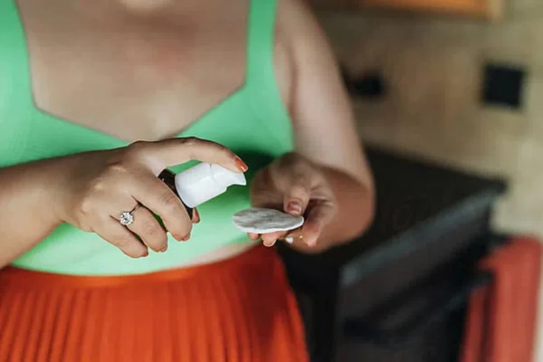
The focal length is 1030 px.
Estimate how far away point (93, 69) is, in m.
0.84
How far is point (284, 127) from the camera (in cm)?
93.7
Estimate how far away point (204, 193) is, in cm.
77.1
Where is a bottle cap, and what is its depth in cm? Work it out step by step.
Position in the image: (205, 183)
Endpoints: (176, 189), (244, 175)
Size in the image = sqrt((244 - 176)^2 + (189 - 175)^2) = 69 px
True size: about 5.2 cm
Depth = focal length * true size / size in the image = 1030 * 5.2 / 69 = 77.6 cm
